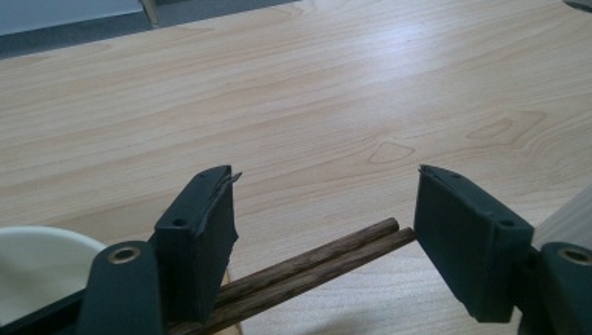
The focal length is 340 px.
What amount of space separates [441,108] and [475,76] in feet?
0.153

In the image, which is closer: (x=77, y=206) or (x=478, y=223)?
(x=478, y=223)

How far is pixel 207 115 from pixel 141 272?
18.2 cm

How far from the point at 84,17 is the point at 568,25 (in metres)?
1.436

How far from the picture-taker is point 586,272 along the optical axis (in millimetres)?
61

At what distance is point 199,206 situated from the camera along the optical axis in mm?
77

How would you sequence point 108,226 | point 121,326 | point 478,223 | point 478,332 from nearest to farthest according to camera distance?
point 121,326
point 478,223
point 478,332
point 108,226

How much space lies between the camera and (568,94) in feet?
0.781

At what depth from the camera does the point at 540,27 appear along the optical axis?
283mm

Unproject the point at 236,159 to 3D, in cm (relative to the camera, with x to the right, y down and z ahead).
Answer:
(-3.7, -0.5, 21.0)

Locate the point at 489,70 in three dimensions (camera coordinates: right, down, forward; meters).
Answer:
(0.146, -0.073, 0.254)

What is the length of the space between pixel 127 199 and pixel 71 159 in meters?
0.054

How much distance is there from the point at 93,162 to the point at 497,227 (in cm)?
22.2

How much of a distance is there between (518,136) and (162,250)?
0.230 meters

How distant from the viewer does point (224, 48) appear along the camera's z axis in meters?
0.273

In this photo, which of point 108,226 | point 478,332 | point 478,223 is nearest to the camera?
point 478,223

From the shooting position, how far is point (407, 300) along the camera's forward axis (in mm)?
162

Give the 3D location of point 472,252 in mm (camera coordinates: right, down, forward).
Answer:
(40, 19, 75)

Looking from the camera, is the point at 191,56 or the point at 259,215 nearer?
the point at 259,215

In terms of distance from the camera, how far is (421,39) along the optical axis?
276mm

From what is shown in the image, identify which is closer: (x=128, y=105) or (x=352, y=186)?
(x=352, y=186)

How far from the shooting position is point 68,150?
21.6 centimetres

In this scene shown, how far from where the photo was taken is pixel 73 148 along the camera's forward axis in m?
0.217
